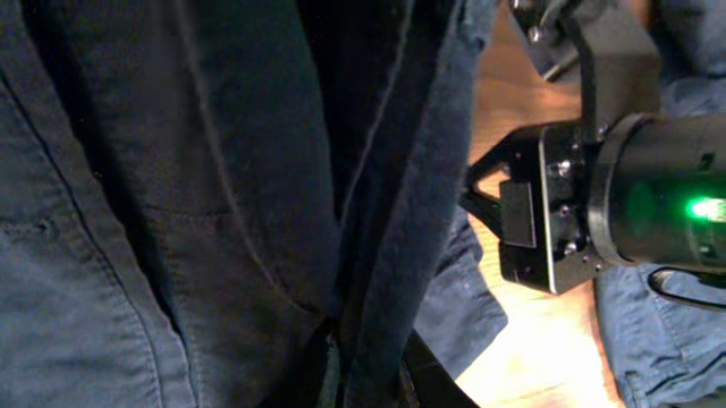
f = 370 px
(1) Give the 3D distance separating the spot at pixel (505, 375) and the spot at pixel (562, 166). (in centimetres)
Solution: roughly 23.8 cm
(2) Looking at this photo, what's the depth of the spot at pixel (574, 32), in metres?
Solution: It's 0.142 m away.
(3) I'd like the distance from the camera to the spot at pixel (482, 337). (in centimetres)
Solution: The camera is 29.1 cm from the spot at pixel (482, 337).
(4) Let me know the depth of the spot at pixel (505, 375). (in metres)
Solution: Maybe 0.309 m.
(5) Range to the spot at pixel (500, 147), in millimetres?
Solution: Somewhere near 182 mm.
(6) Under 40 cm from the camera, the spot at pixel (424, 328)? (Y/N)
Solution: Y
